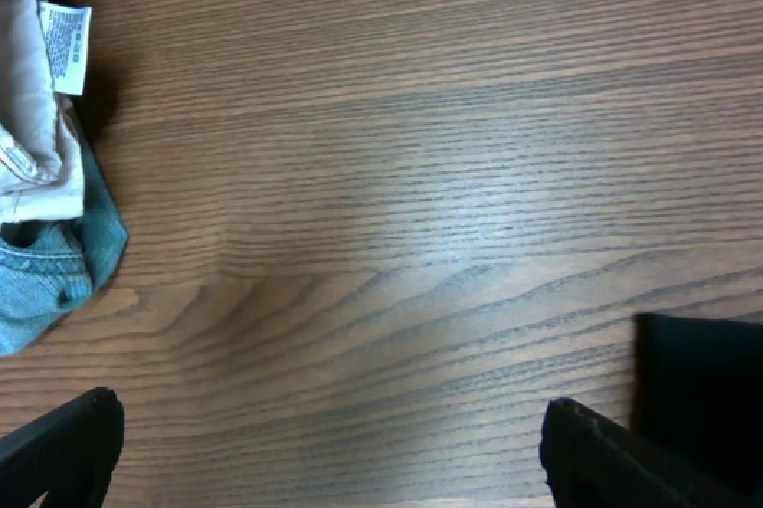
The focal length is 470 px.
Which image half, left or right, should the arm drop a lid in so it is on the other side from the small white tag at [64, 20]?
right
The small white tag at [64, 20] lands on which side, right or left, if the image is flipped side-to-side?
right
